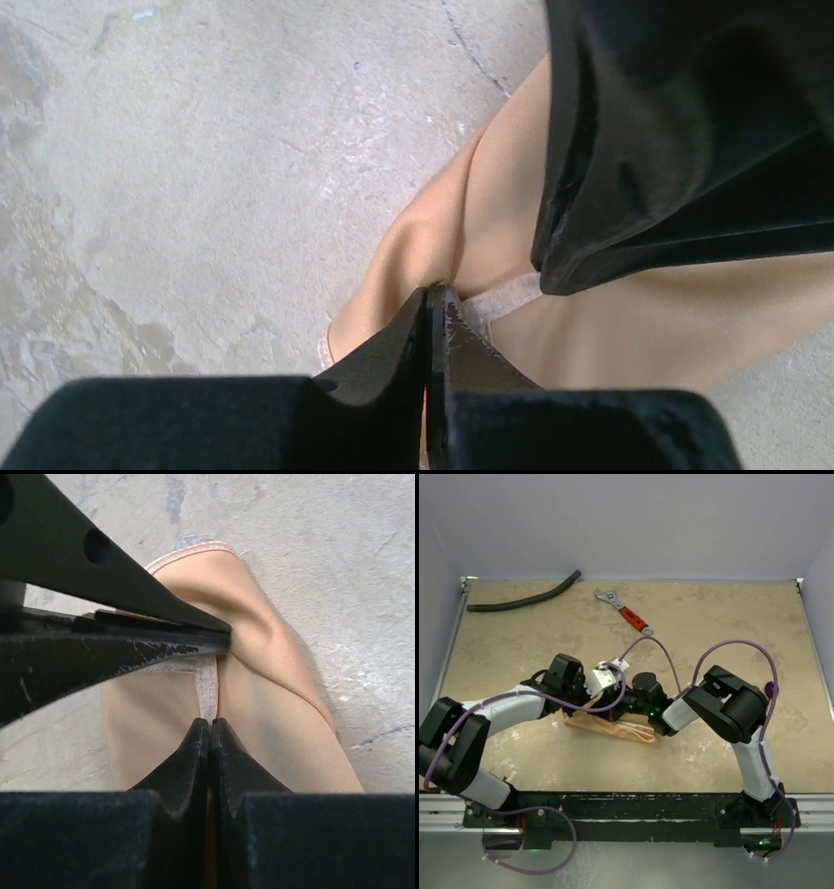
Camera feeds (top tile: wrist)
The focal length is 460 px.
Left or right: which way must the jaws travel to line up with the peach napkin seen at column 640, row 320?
right
